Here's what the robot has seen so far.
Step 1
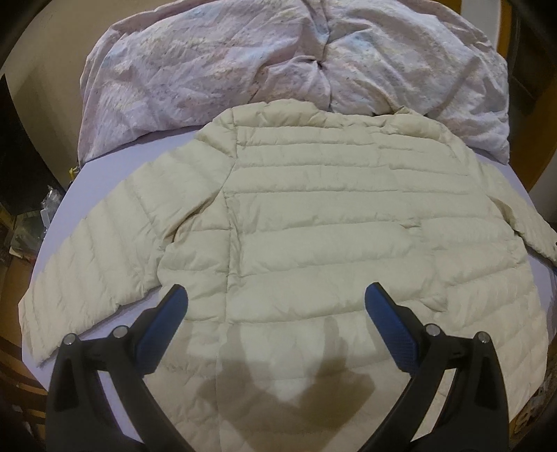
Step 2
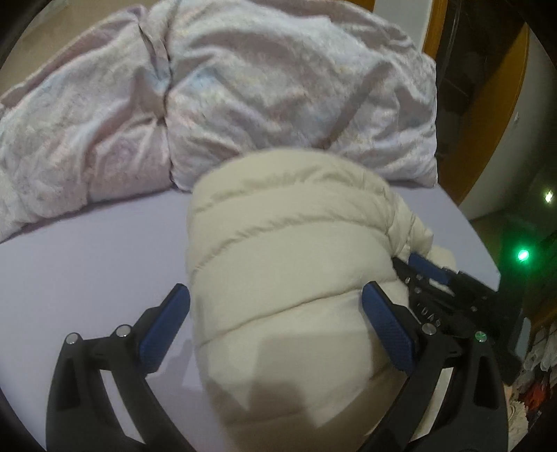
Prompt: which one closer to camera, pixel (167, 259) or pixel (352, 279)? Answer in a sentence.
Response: When pixel (167, 259) and pixel (352, 279) are compared by distance to the camera, the closer is pixel (352, 279).

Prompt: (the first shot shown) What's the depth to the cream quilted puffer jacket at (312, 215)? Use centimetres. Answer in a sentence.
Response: The distance between the camera and the cream quilted puffer jacket at (312, 215) comes out to 20.6 cm.

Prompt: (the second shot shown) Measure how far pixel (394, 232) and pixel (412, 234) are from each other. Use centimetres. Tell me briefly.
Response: The distance of pixel (394, 232) from pixel (412, 234) is about 3.8 cm.

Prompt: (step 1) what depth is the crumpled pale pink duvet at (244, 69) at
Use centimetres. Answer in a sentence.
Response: The camera is separated from the crumpled pale pink duvet at (244, 69) by 27.2 cm.

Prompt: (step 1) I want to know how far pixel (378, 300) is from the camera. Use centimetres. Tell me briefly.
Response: The photo places pixel (378, 300) at a depth of 9.2 cm.

